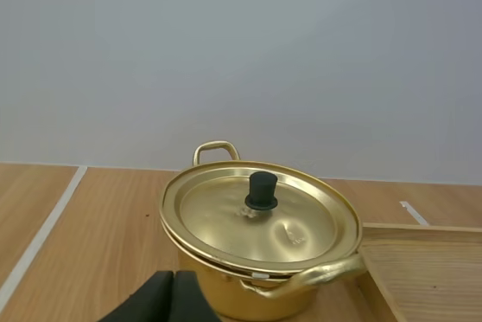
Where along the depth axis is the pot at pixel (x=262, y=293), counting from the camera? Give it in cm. Around 22.8 cm.
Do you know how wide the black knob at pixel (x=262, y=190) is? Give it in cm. That'd be about 2.0 cm.
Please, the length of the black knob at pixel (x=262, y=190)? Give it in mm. About 32 mm.
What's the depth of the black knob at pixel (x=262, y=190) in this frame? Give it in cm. Roughly 27.3 cm from the viewpoint.
